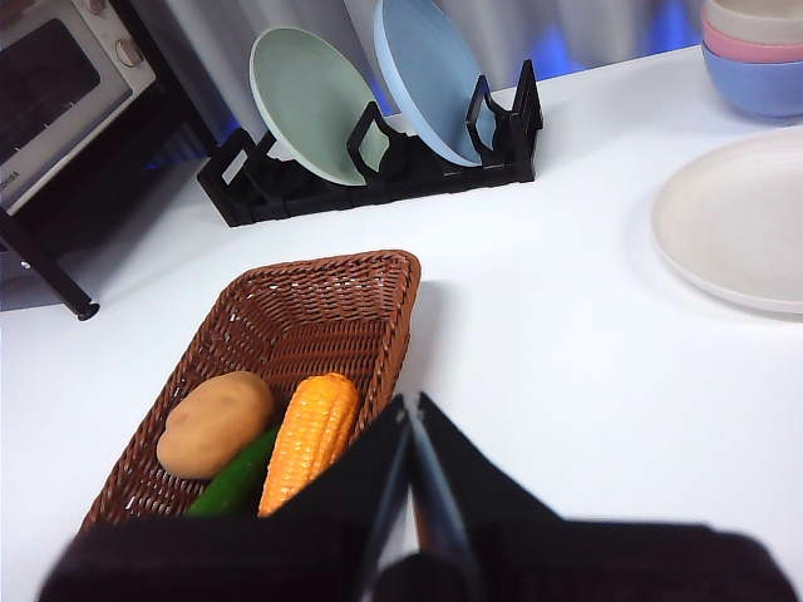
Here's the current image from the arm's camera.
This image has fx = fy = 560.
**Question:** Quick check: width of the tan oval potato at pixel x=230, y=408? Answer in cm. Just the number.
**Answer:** 5.7

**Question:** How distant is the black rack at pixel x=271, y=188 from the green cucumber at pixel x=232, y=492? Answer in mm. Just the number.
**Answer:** 455

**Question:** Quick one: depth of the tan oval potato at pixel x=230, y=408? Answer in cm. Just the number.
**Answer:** 40.6

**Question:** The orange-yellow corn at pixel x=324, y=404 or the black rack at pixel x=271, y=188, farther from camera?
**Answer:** black rack

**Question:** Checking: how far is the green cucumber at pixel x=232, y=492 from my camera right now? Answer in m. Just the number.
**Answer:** 0.372

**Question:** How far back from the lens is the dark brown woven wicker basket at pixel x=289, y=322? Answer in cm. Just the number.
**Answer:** 53.6

